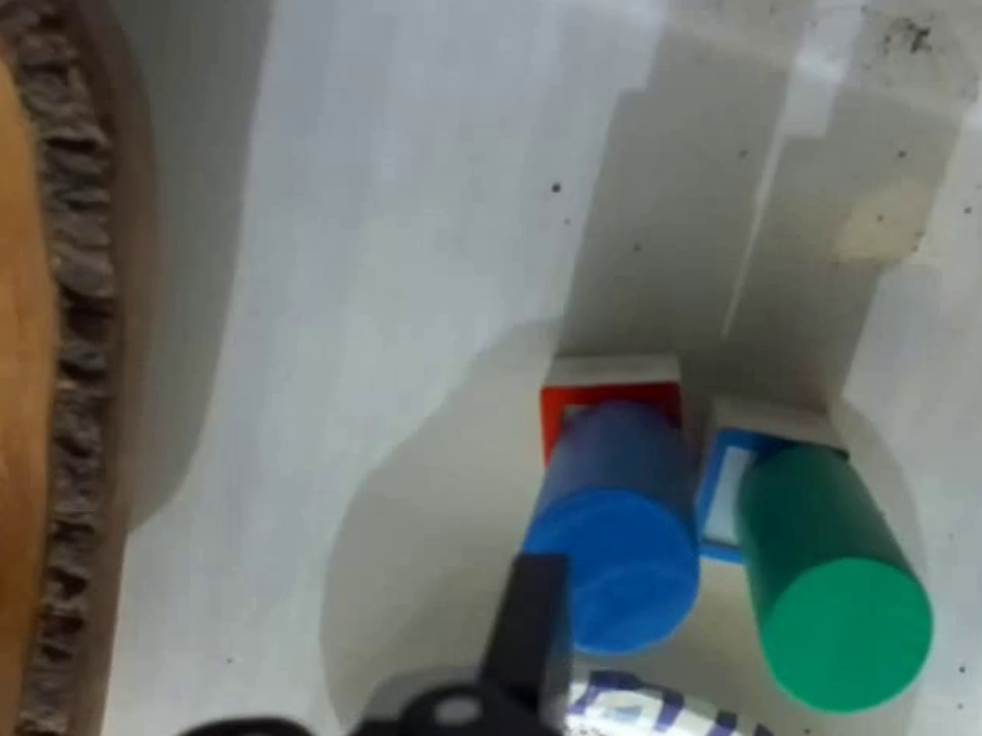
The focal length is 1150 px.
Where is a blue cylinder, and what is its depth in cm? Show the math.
Location: (611, 519)
Edge pixels: (526, 538), (692, 519)
Span in pixels = √((692 - 526)² + (538 - 519)²) = 167 px
Actual span ≈ 2.7 cm
Distance from the camera = focal length · actual span / span in pixels = 1150 · 2.7 / 167 = 18.6 cm
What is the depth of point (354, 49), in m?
0.245
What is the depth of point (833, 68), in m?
0.246
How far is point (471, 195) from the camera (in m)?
0.255
